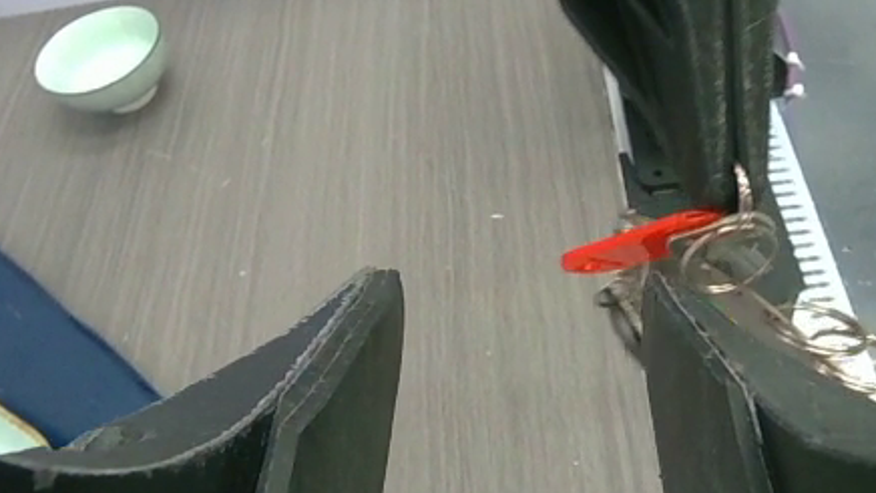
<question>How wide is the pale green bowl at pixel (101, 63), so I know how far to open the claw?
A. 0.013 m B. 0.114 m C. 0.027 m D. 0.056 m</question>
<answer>B</answer>
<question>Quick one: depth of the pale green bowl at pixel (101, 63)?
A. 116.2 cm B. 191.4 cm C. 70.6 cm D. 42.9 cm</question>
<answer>C</answer>
